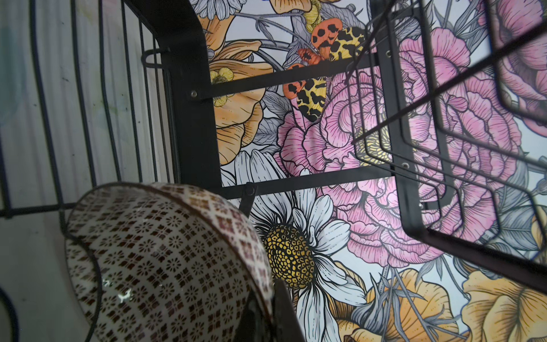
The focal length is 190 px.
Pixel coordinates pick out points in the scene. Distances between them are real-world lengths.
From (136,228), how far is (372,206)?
1.010 feet

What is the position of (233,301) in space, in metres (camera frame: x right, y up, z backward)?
(-0.019, -0.062, -0.106)

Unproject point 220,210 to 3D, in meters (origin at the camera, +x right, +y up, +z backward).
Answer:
(-0.020, -0.011, -0.080)

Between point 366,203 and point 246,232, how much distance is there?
275 mm

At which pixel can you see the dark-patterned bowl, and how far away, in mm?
[165,260], 122 mm

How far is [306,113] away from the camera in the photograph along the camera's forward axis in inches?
12.11

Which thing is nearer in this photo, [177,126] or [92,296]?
[92,296]

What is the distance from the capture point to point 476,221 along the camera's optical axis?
0.954 feet

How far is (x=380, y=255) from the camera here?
0.302 metres

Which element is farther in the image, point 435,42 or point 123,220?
point 435,42

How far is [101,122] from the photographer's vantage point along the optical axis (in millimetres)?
139

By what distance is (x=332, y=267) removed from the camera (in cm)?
30.8

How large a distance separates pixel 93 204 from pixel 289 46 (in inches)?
12.87

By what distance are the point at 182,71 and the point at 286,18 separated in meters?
0.221

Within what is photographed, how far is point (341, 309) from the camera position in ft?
1.011

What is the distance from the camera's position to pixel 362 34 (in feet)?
0.986

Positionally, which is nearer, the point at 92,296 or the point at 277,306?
the point at 277,306

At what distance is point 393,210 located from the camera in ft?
0.982
